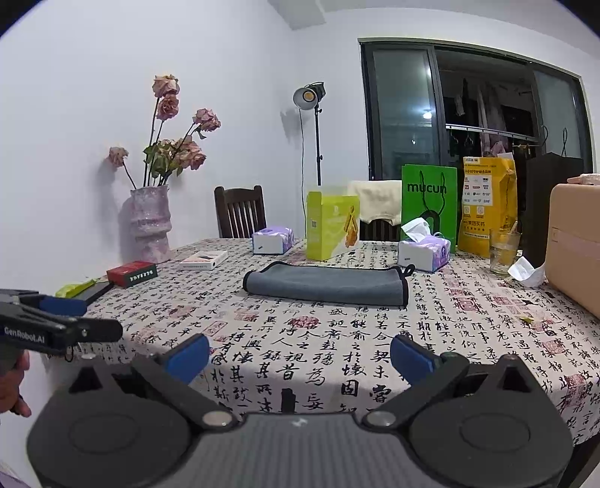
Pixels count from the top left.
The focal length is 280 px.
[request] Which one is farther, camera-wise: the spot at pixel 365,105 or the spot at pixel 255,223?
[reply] The spot at pixel 365,105.
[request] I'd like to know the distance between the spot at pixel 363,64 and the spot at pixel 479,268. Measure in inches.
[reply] 87.1 inches.
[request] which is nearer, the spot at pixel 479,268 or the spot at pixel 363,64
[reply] The spot at pixel 479,268.
